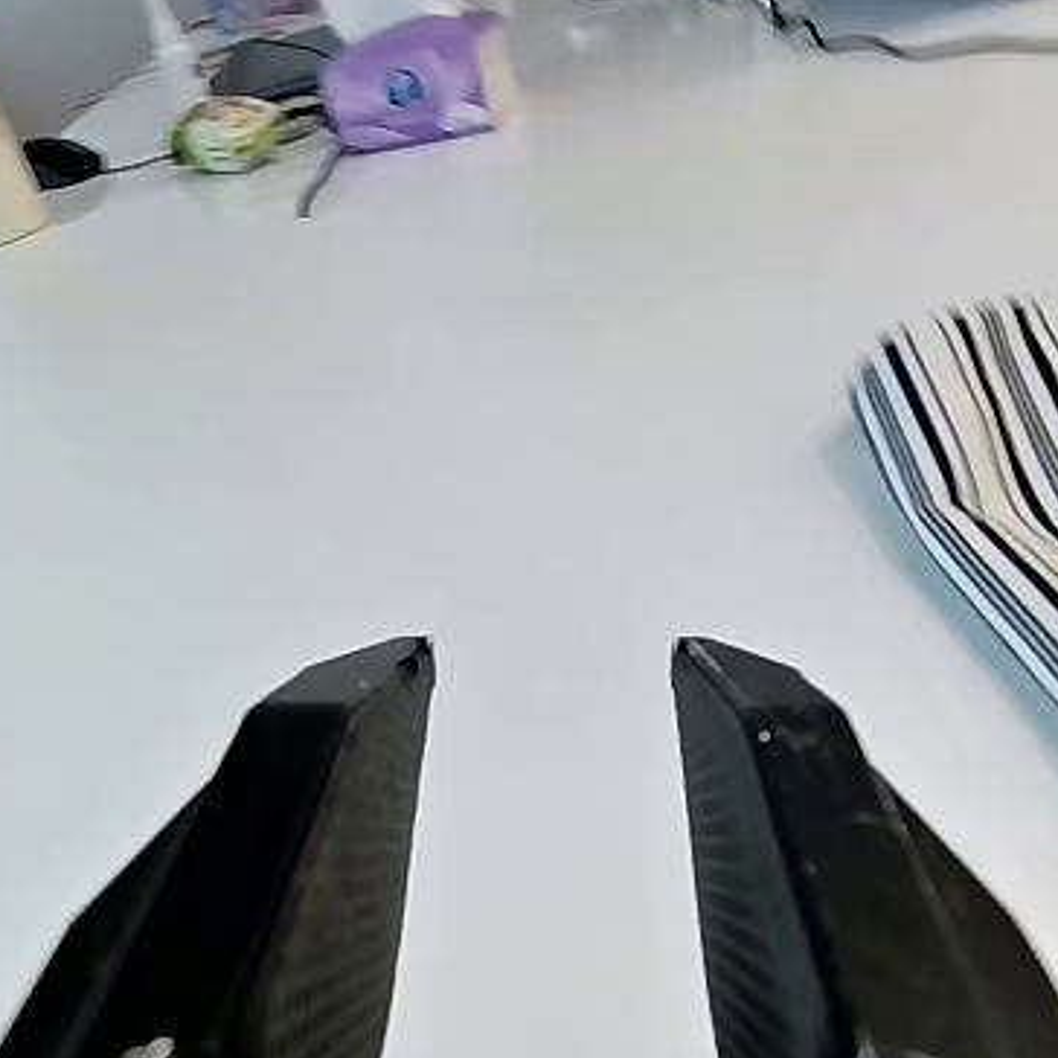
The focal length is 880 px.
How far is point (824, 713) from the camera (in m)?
0.07
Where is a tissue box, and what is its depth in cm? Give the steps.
Position in the image: (428, 79)
Edges: (324, 98), (507, 64)
Size in the image = sqrt((507 - 324)^2 + (98 - 64)^2) = 186 px
True size: about 13.5 cm
Distance = focal length * true size / size in the image = 880 * 13.5 / 186 = 63.9 cm
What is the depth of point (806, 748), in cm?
6.9
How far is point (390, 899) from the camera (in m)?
0.08
